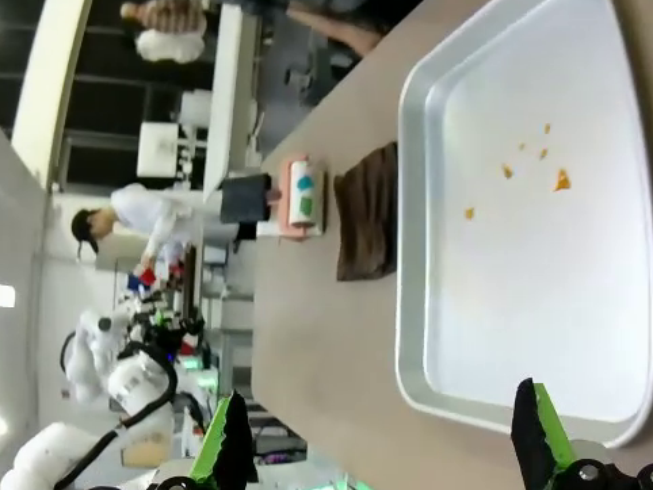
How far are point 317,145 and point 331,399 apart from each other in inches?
17.13

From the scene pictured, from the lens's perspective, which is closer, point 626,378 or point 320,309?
point 626,378

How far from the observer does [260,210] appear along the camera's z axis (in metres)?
0.79

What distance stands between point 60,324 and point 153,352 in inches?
170.06

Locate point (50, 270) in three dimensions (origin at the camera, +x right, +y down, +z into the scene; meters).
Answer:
(-2.871, 0.252, 4.615)

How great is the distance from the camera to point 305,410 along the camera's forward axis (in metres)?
0.80

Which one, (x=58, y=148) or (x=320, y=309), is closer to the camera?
(x=320, y=309)

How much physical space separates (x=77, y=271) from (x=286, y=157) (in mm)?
4464

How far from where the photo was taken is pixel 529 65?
0.38 metres

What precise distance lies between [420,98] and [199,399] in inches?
86.39

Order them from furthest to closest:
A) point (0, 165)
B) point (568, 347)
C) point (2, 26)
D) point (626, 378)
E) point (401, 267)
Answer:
1. point (2, 26)
2. point (0, 165)
3. point (401, 267)
4. point (568, 347)
5. point (626, 378)

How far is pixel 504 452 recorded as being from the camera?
0.36 metres

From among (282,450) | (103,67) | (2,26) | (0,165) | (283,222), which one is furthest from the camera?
(103,67)

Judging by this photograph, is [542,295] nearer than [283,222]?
Yes

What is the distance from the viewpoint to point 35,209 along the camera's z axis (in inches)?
177.26

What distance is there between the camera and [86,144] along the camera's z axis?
16.389ft

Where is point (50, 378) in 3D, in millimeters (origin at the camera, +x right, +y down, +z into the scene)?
(-2874, 1403, 4502)

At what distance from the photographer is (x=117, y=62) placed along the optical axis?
5.16 m

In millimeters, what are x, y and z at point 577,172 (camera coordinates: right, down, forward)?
(182, -53, 325)

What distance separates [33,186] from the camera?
174.30 inches

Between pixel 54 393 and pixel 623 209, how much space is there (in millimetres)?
5438

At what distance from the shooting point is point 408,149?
20.65 inches

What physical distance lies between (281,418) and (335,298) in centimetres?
34.0
